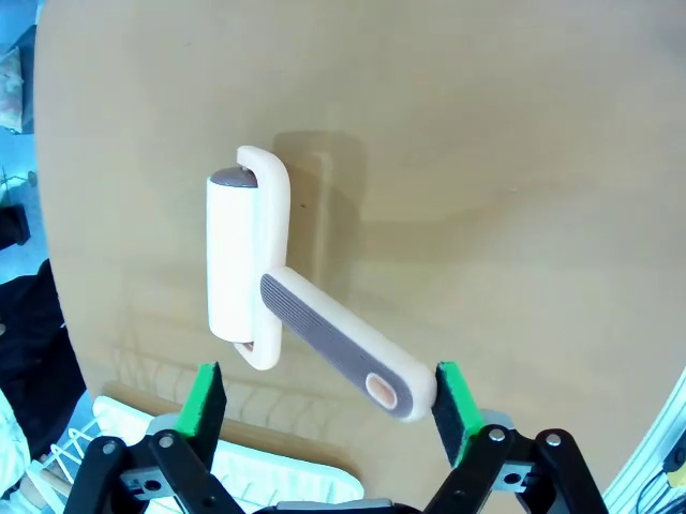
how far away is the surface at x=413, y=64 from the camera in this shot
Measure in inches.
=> 7.9 inches
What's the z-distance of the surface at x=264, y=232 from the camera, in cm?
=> 20.0 centimetres
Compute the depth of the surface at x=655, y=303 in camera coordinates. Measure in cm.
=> 22.3 centimetres
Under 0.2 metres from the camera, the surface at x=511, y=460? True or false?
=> True
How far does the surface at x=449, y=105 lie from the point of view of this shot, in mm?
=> 207 millimetres
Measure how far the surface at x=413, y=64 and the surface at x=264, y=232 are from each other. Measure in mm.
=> 128 millimetres
